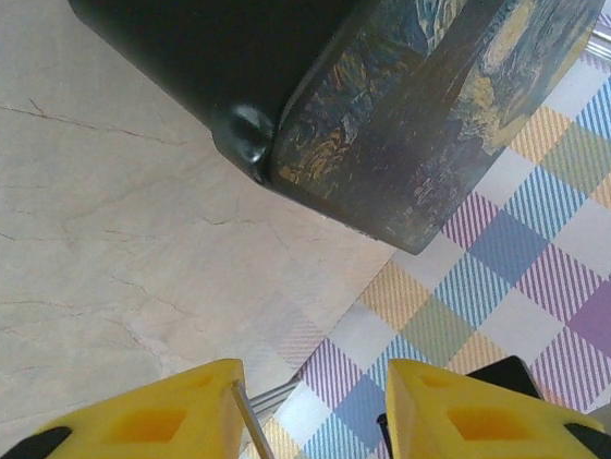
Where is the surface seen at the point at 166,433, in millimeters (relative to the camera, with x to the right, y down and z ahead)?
(-23, 34, 73)

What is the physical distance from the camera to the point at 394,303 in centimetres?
72.6

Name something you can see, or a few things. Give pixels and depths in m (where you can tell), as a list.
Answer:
- blue-yellow painted lid (427, 97): 0.129 m
- key (251, 427)

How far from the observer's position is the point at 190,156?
0.197 m

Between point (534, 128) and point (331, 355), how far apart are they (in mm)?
511

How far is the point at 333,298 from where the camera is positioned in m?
0.566

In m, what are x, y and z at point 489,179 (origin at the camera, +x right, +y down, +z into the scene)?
(0.305, -0.083, 0.699)

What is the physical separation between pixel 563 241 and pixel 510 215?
86 millimetres

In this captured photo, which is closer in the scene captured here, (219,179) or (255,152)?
(255,152)

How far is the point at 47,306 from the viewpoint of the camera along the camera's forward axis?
19.3 centimetres

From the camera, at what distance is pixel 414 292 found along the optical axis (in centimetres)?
71.7

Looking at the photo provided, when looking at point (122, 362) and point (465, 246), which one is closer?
point (122, 362)

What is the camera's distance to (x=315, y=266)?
0.427m

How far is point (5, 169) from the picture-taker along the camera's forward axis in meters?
0.139

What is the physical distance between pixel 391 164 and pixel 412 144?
0.011 meters

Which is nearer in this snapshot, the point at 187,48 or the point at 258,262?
the point at 187,48

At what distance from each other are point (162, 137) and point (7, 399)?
15.5 centimetres

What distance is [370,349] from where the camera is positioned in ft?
2.393
